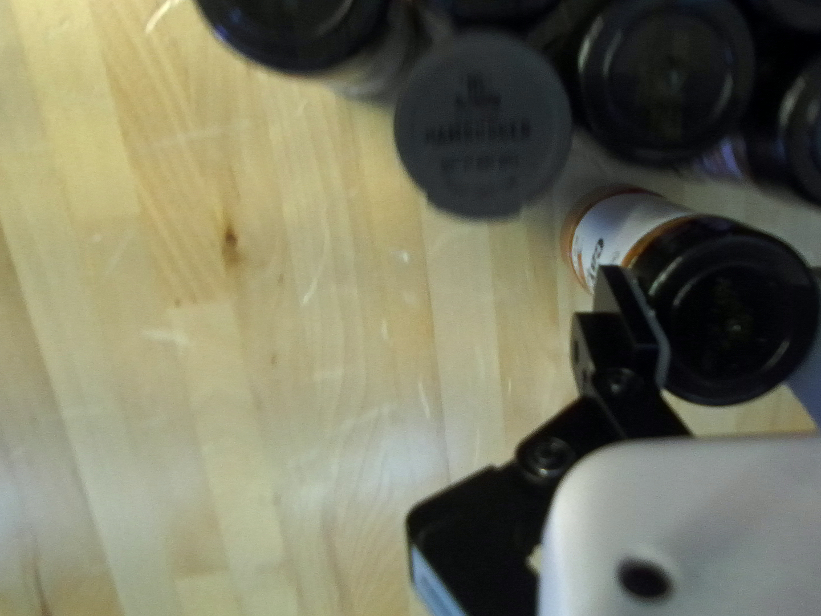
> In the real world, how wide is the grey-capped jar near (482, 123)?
That'd be about 40 mm.
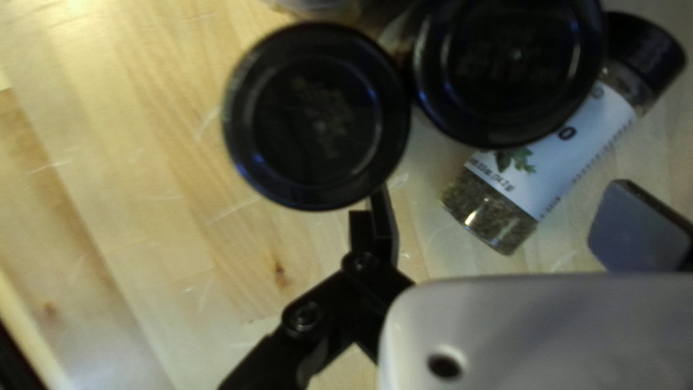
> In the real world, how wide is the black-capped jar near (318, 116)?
That'd be about 43 mm.
